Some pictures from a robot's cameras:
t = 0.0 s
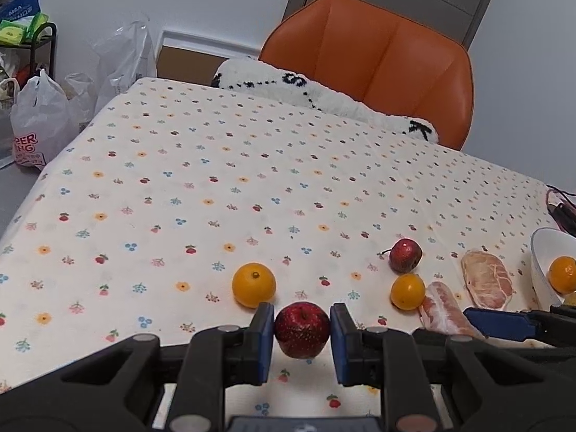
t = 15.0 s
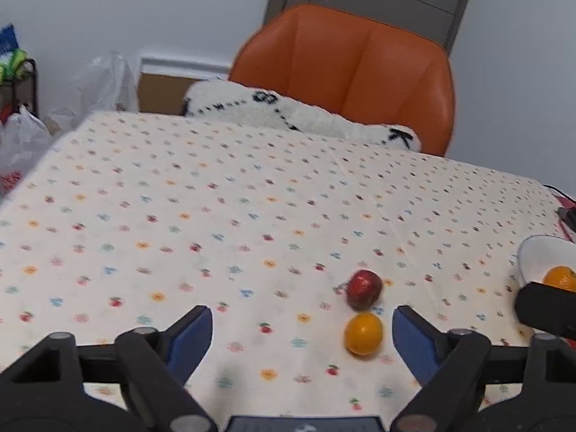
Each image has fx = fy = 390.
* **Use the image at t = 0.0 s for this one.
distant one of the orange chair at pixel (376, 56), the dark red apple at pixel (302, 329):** orange chair
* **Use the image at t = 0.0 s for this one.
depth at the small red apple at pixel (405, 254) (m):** 0.280
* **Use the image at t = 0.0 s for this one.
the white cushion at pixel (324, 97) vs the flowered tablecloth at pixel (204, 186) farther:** white cushion
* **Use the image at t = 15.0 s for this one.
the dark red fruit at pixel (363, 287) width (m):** 0.023
